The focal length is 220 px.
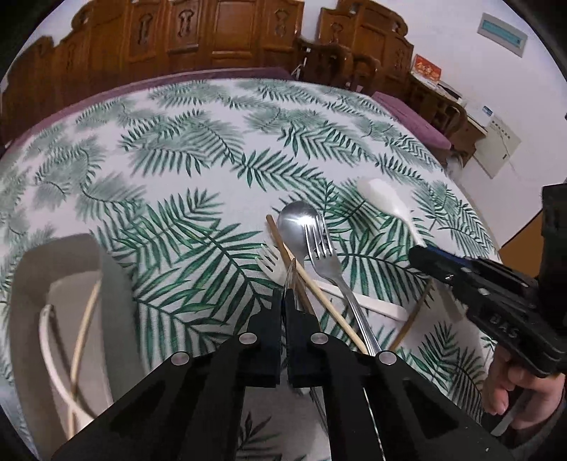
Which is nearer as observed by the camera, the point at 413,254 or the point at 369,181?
the point at 413,254

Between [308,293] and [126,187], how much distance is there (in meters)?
0.227

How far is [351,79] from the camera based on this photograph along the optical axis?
663 mm

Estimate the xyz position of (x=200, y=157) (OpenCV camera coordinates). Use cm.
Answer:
(-10.2, -10.3, 24.0)

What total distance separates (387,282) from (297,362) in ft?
0.508

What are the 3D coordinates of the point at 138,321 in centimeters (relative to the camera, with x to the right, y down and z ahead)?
(-11.2, 6.2, 13.3)

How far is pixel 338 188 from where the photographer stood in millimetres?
249

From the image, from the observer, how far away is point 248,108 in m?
0.332

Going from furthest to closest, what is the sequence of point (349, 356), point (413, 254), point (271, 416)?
point (413, 254)
point (271, 416)
point (349, 356)

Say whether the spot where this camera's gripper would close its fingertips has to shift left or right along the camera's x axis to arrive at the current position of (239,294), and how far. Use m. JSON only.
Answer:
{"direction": "left", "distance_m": 0.033}

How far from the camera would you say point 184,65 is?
2.388 ft

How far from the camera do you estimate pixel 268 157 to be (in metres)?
0.258

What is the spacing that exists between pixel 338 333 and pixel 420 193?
261 mm

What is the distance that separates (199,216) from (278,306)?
0.423 feet

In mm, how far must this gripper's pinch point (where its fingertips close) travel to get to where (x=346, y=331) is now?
66

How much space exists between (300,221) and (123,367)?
174 millimetres

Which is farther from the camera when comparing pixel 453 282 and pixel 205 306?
pixel 205 306

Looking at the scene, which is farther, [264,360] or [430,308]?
[430,308]

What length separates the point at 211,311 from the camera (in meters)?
0.151

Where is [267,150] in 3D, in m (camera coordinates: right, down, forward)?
(-0.021, -0.117, 0.265)

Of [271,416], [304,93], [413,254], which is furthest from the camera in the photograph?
[304,93]

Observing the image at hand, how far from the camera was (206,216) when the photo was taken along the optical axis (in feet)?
0.643

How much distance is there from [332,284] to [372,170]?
7.92 inches

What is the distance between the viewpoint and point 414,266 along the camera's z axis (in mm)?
145

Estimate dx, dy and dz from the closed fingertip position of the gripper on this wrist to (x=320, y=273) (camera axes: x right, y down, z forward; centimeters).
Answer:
(3.3, -0.7, 5.3)

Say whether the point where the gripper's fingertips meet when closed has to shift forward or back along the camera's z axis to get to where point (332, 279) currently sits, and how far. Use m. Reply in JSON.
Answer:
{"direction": "forward", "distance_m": 0.051}

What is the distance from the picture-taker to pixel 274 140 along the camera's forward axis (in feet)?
0.931
